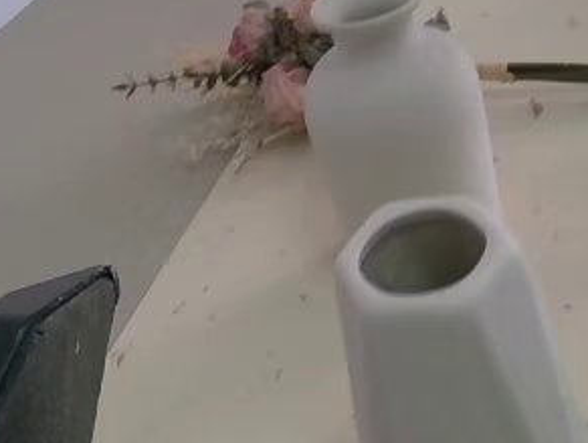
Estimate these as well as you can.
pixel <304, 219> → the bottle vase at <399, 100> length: 15 cm.
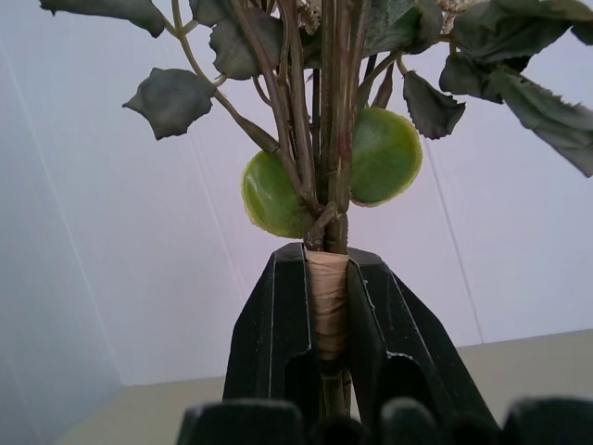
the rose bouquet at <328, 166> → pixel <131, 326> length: 86 cm.
